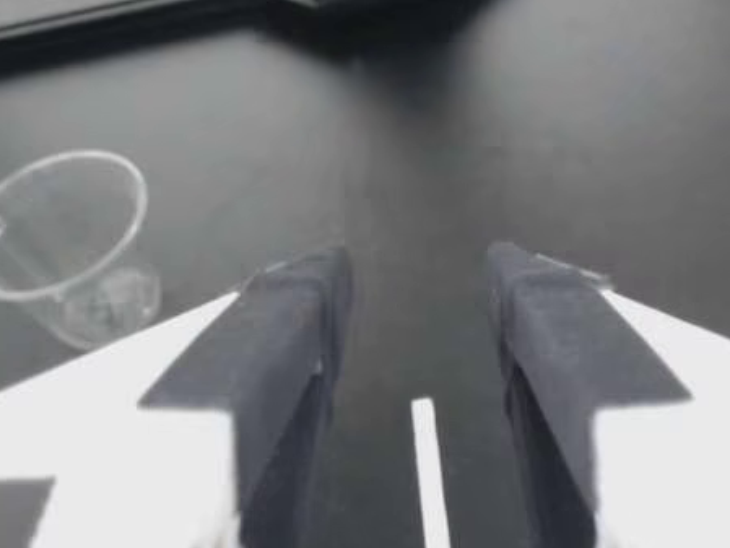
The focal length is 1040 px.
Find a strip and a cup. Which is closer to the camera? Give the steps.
Strip: at (431, 501), depth ≈ 43.7 cm
Cup: at (54, 239), depth ≈ 54.2 cm
Comparison: 43.7 < 54.2
Closer to the camera: strip
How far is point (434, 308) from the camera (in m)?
0.500
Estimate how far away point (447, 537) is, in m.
0.426
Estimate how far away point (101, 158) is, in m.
0.520
